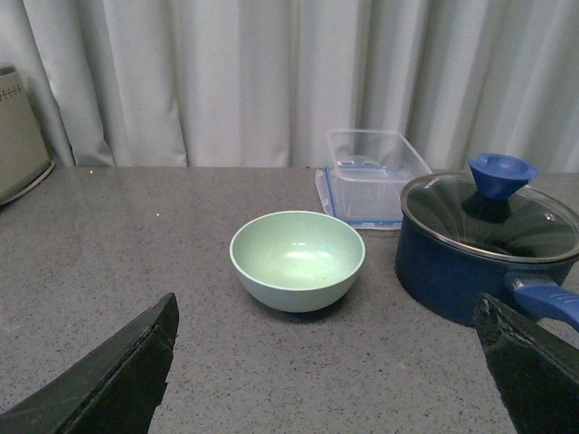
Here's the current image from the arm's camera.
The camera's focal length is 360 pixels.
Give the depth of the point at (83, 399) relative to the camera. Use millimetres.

63

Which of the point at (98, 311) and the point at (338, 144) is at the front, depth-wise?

point at (98, 311)

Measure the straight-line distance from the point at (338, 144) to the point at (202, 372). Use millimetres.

499

